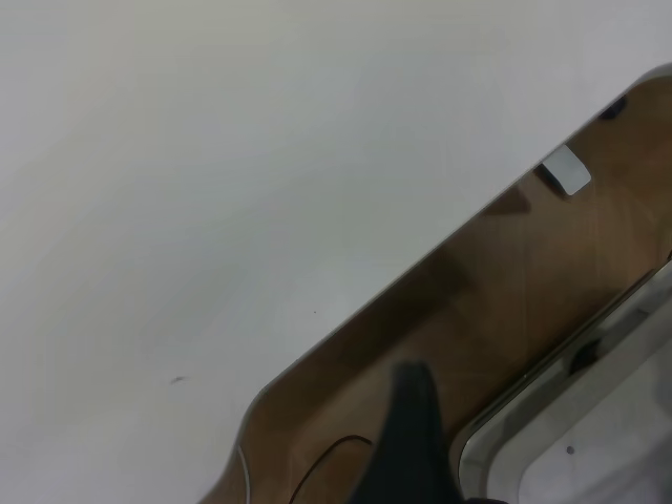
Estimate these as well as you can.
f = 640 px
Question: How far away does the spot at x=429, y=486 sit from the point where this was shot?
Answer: Its depth is about 8.4cm.

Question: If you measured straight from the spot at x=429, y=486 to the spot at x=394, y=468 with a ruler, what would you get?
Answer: Roughly 0.6cm.

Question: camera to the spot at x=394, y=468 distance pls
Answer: It's roughly 8.9cm from the lens.

